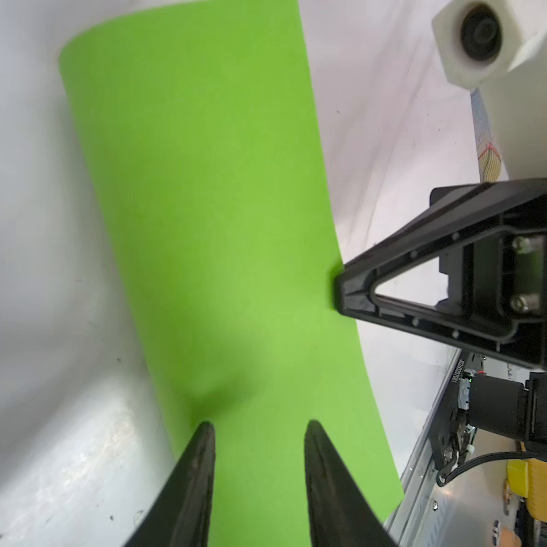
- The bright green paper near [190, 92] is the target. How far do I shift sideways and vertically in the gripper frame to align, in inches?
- It's 0.8 in left and 3.5 in up.
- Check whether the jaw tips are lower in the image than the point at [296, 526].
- No.
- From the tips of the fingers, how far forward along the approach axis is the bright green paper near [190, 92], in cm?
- About 4.5 cm, forward only.
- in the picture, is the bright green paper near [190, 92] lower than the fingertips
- No.
